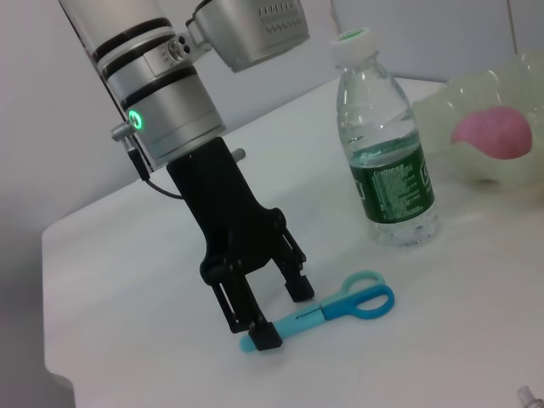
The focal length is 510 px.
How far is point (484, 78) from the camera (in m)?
0.569
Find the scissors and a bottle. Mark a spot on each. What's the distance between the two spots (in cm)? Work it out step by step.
Scissors: pixel (342, 303), depth ≈ 39.4 cm
Bottle: pixel (378, 133), depth ≈ 39.0 cm
Difference across the image ≈ 13.2 cm
Depth difference = 39.4 - 39.0 = 0.4 cm
Distance = √(difference across the image² + depth difference²) = √(13.2² + 0.4²) = 13.2 cm
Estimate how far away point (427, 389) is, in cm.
31.2
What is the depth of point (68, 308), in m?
0.570
